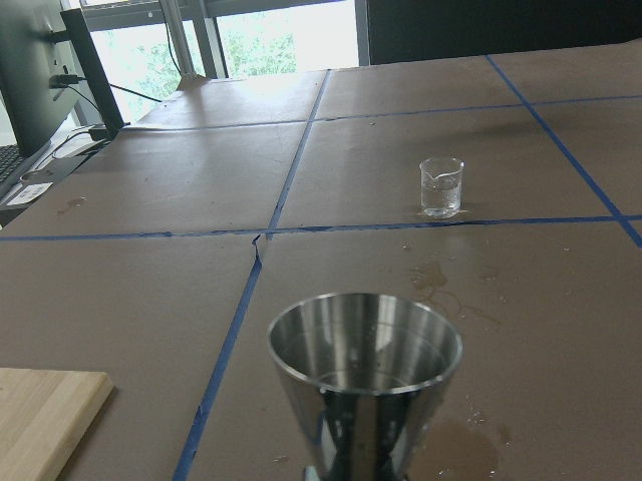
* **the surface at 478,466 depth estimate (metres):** 0.302
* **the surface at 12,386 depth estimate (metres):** 0.380
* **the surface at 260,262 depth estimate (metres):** 0.525
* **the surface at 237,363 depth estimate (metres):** 0.401
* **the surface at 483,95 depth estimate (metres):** 0.919
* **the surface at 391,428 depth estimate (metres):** 0.177
